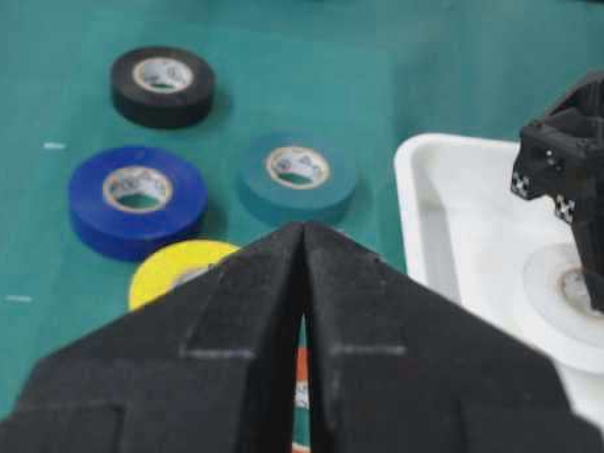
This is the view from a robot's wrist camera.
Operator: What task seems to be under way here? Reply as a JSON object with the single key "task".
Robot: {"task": "sorting rolls of tape into a white bin"}
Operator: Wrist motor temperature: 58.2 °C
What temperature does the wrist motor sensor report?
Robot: 58.2 °C
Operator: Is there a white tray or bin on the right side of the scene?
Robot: Yes, there is
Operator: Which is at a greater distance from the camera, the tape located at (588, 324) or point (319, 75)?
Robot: point (319, 75)
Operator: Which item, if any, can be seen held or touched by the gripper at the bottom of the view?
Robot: Nothing clearly visible
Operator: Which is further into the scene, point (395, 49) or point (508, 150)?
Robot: point (395, 49)
